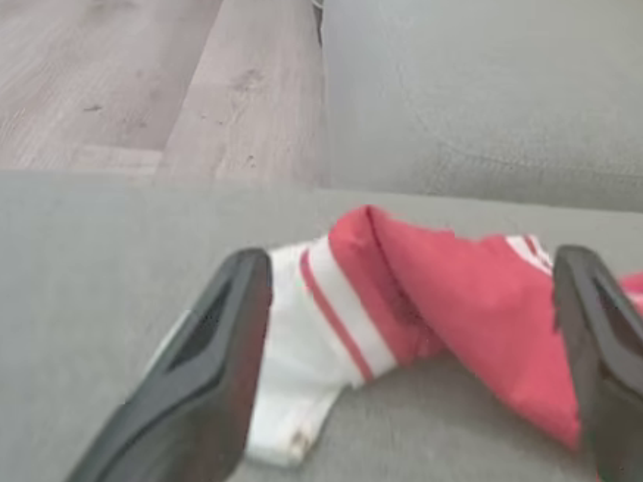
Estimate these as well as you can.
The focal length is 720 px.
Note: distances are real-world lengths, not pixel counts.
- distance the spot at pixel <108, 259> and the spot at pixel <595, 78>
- approximately 52.8 centimetres
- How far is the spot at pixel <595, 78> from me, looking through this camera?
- approximately 67.4 centimetres
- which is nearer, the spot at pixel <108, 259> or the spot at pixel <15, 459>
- the spot at pixel <15, 459>
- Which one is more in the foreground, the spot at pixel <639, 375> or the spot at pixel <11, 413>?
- the spot at pixel <639, 375>
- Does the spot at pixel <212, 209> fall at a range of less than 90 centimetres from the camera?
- yes
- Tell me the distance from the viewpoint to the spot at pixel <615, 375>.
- approximately 7.8 centimetres
